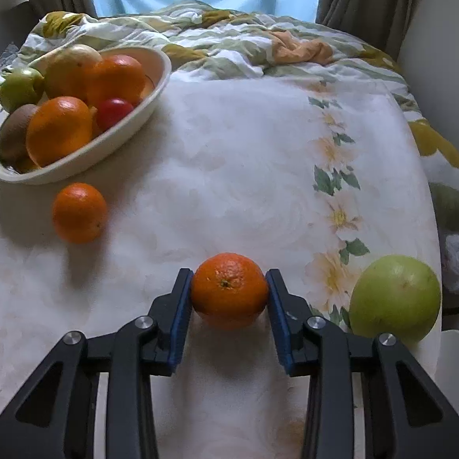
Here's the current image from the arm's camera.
Prompt: If the arm is centered on the green apple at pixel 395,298 and needs to be centered on the small orange at pixel 228,288, does it move left or right in the camera view?
Response: left

Prompt: If the small orange at pixel 228,288 is going to bump into the green apple by moving sideways, it has to move which way in the picture, left or right?
Response: right

